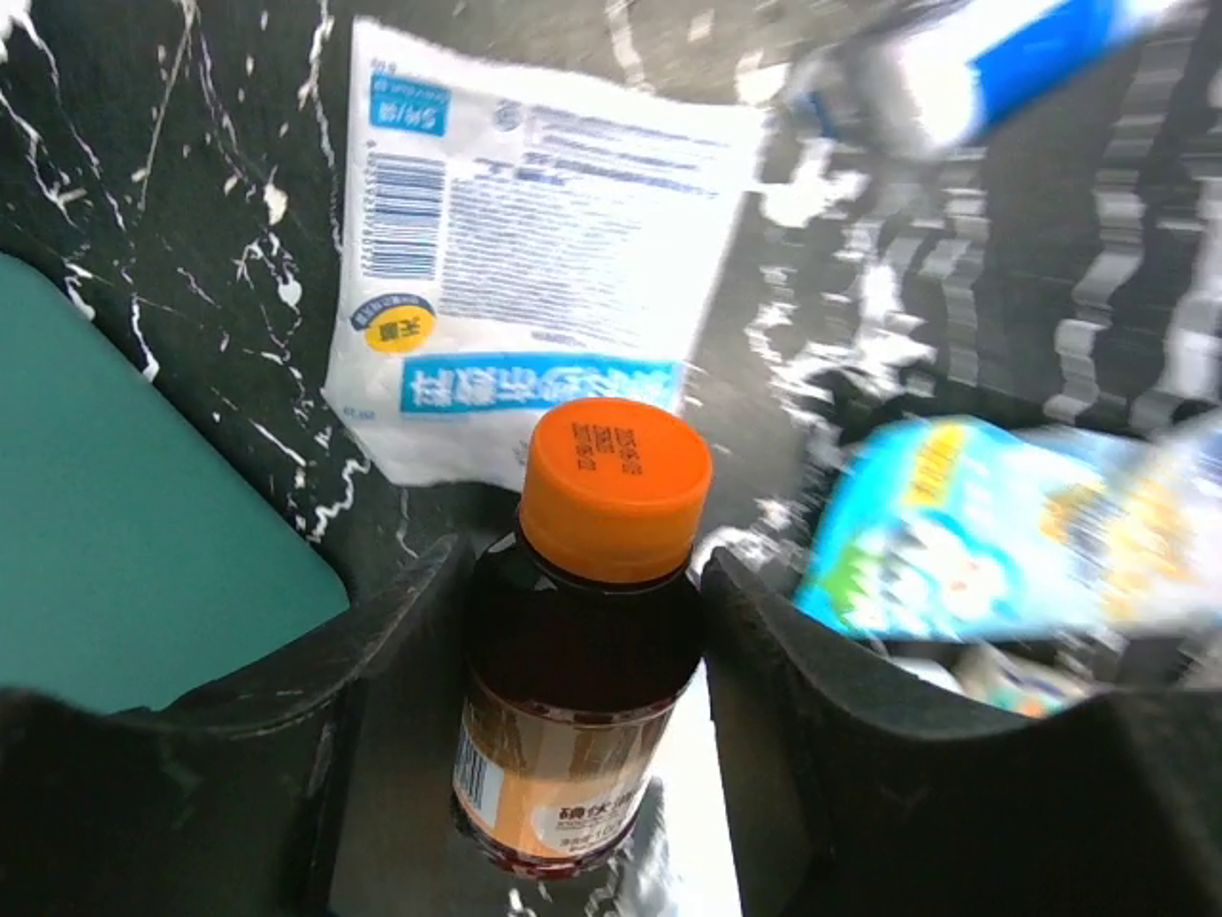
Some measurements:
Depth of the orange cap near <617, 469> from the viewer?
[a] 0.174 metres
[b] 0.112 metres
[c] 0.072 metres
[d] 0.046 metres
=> [b] 0.112 metres
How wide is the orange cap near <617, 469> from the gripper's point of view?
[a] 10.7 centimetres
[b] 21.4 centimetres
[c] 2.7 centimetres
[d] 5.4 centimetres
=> [c] 2.7 centimetres
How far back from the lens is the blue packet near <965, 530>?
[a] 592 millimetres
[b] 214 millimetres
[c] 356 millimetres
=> [b] 214 millimetres
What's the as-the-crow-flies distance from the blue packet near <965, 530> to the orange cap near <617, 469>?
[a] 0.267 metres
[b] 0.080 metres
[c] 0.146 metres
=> [c] 0.146 metres
